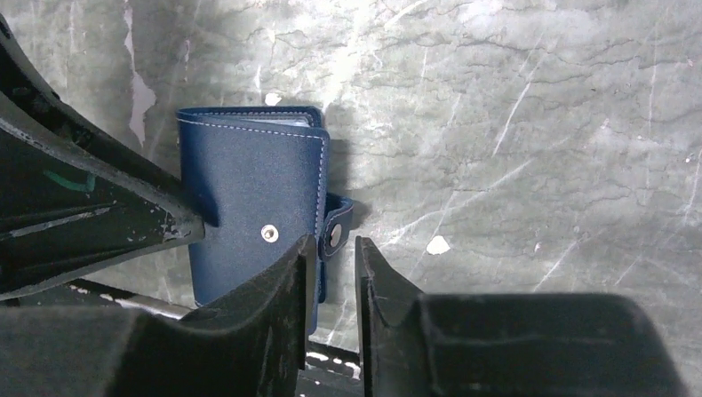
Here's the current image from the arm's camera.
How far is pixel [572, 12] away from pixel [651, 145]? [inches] 2.3 in
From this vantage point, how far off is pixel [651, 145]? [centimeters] 14.7 cm
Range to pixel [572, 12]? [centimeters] 14.3 cm
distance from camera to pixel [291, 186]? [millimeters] 173 mm
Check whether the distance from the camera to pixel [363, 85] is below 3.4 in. nope
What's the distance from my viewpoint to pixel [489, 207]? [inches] 6.8 in
